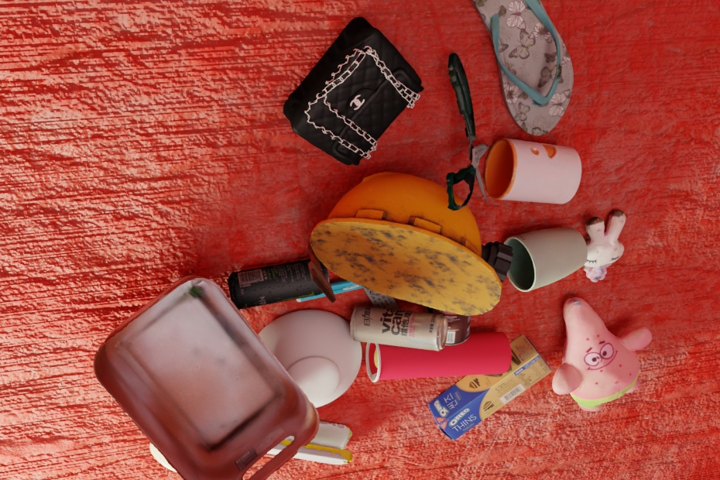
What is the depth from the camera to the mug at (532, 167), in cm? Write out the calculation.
Opposite edges: (484, 166), (581, 178)
Physical size across the line of sight: about 13.4 cm
Size in the image = sqrt((581 - 484)^2 + (178 - 166)^2) = 98 px
Focal length: about 710 px
Distance = focal length * physical size / size in the image = 710 * 13.4 / 98 = 97.1 cm
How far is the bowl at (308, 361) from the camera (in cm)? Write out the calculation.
Opposite edges: (279, 316), (343, 394)
Physical size across the line of sight: about 15.1 cm
Size in the image = sqrt((343 - 279)^2 + (394 - 316)^2) = 101 px
Distance = focal length * physical size / size in the image = 710 * 15.1 / 101 = 106.1 cm
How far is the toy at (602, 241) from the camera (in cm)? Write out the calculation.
Opposite edges: (599, 217), (596, 282)
Physical size across the line of sight: about 10.1 cm
Size in the image = sqrt((599 - 596)^2 + (282 - 217)^2) = 65 px
Distance = focal length * physical size / size in the image = 710 * 10.1 / 65 = 110.3 cm
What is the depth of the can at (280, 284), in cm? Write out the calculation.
Opposite edges: (229, 292), (311, 277)
Physical size across the line of sight: about 11.7 cm
Size in the image = sqrt((311 - 229)^2 + (292 - 277)^2) = 83 px
Distance = focal length * physical size / size in the image = 710 * 11.7 / 83 = 100.1 cm
